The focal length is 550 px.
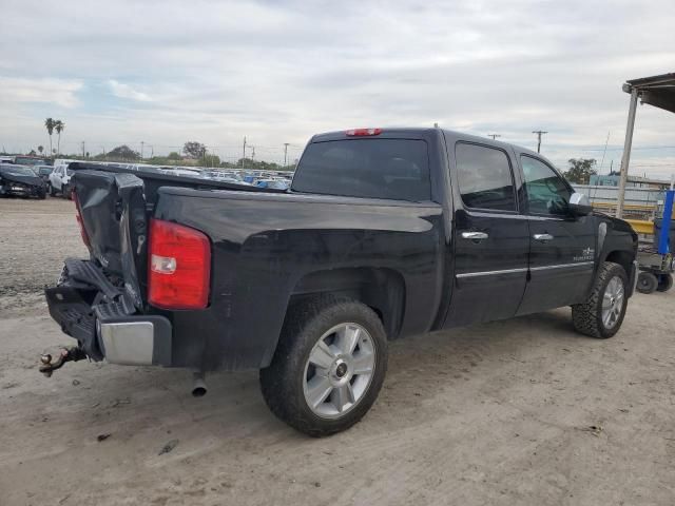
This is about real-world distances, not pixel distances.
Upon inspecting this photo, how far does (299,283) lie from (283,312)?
10.1 inches

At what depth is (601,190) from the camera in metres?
20.5

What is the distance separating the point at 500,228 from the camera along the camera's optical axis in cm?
413

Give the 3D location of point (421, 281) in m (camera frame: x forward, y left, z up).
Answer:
(3.54, -0.54, -0.19)

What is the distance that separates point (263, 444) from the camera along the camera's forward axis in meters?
3.15

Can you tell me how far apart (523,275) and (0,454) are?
12.2 ft

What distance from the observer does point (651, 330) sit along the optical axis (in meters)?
6.18

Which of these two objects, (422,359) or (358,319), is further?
(422,359)

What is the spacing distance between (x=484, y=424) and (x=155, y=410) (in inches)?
83.4

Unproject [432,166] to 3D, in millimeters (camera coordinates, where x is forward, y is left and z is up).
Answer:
(3824, -666, 607)

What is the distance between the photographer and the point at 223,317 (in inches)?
106

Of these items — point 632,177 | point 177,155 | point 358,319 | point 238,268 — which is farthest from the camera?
point 177,155

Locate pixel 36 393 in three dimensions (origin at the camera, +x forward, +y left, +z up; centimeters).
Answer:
(367, 202, -94)

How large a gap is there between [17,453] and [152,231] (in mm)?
1478

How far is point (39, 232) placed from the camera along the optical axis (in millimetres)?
12125

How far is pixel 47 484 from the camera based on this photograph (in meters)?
2.67

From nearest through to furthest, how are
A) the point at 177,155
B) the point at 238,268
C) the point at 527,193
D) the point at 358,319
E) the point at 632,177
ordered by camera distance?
the point at 238,268 < the point at 358,319 < the point at 527,193 < the point at 632,177 < the point at 177,155

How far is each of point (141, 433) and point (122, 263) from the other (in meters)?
1.04

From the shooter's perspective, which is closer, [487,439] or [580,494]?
[580,494]

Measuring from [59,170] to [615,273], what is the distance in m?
28.9

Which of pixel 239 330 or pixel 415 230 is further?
pixel 415 230

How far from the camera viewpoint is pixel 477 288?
156 inches

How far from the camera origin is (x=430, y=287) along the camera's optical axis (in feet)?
11.8
